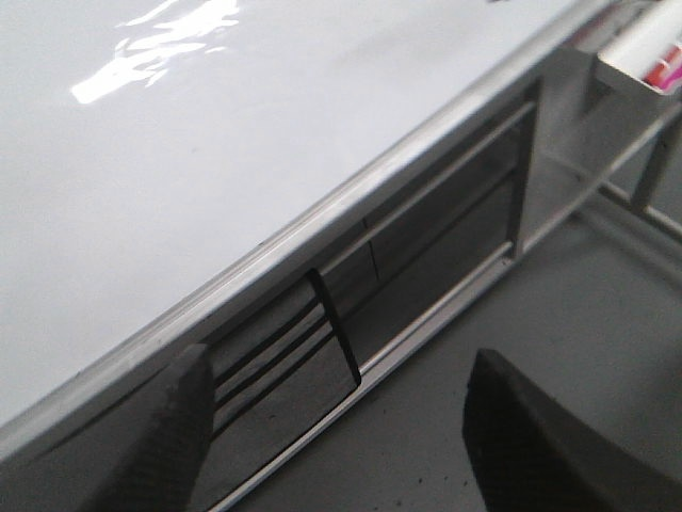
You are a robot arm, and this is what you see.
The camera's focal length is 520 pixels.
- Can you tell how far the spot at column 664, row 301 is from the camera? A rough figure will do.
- Around 43 in.
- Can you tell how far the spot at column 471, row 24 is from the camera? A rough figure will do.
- Around 15 in.
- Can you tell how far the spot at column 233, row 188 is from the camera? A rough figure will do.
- Around 13 in.
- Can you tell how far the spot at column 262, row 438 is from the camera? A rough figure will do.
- Around 23 in.
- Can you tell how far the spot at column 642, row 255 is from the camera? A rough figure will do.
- Around 46 in.
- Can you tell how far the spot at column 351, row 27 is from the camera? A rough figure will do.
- Around 14 in.
